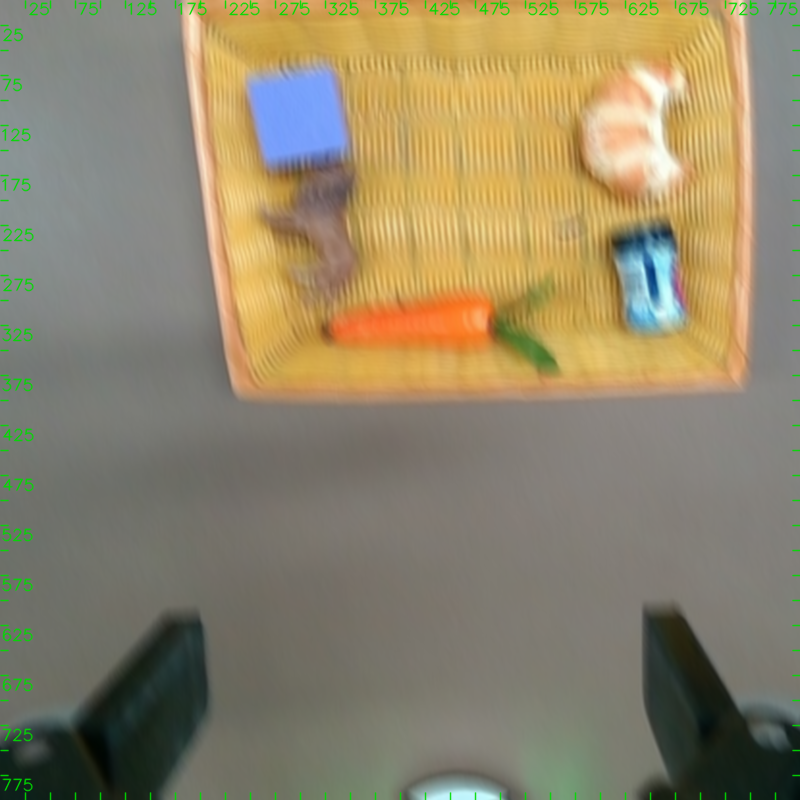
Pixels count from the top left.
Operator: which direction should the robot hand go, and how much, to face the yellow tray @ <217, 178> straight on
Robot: 171 millimetres left and 140 millimetres up
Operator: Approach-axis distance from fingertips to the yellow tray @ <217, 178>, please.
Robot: 387 millimetres
